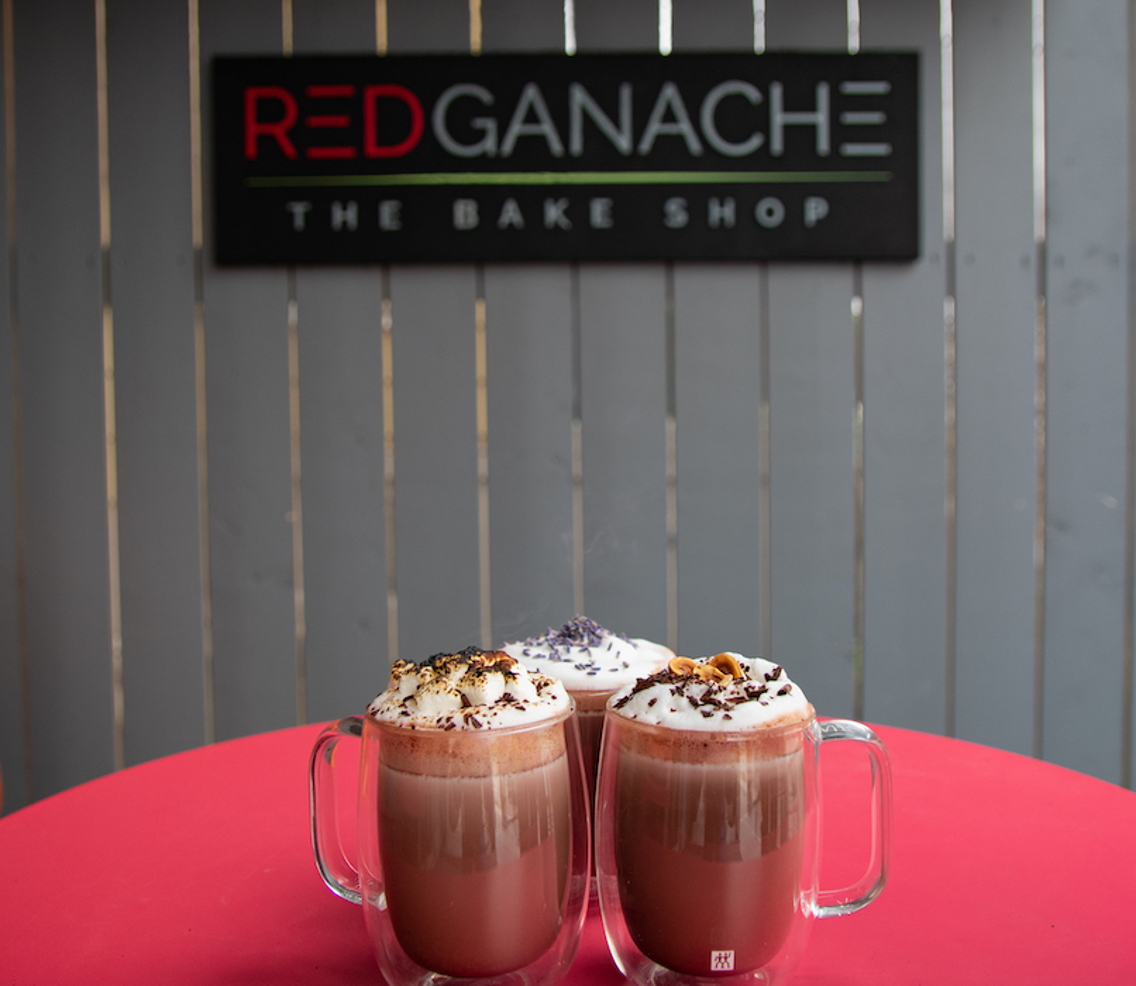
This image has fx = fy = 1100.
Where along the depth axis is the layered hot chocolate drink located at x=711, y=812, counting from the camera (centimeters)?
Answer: 41.6 cm
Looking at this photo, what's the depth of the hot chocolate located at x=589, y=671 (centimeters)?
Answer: 48.0 cm
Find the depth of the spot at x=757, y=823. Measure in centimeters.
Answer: 41.8 cm
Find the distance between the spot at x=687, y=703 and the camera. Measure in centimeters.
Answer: 42.1 cm
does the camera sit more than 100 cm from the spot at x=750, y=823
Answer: no
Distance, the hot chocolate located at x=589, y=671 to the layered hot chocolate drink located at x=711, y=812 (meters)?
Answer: 0.089 m
